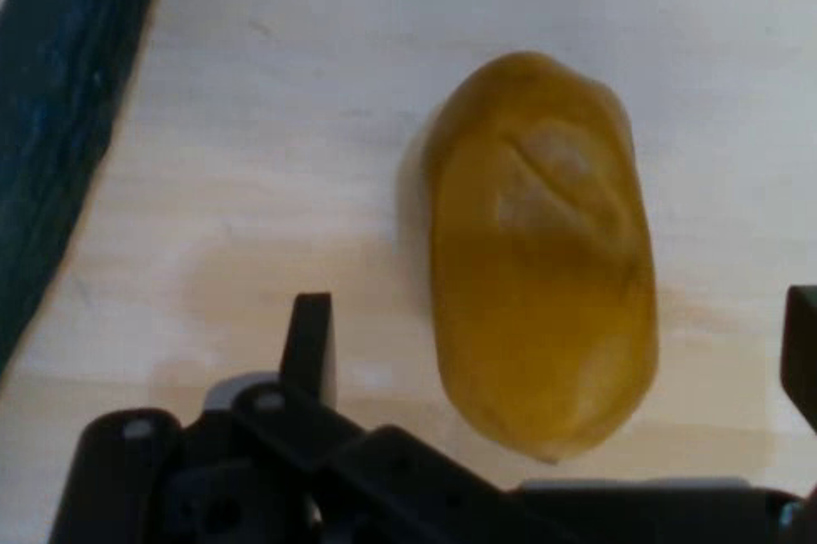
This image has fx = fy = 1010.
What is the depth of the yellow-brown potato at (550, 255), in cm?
22.6
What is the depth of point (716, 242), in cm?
26.9
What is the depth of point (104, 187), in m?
0.282
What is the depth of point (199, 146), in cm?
28.2
